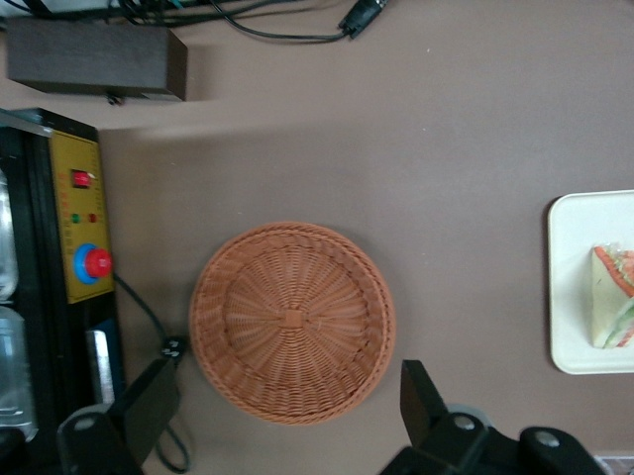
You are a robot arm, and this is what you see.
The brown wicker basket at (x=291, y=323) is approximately 29.0 centimetres in width.
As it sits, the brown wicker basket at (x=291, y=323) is 5.8 centimetres tall.
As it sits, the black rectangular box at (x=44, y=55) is 7.2 centimetres tall.
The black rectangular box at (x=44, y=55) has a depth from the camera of 52.2 centimetres.
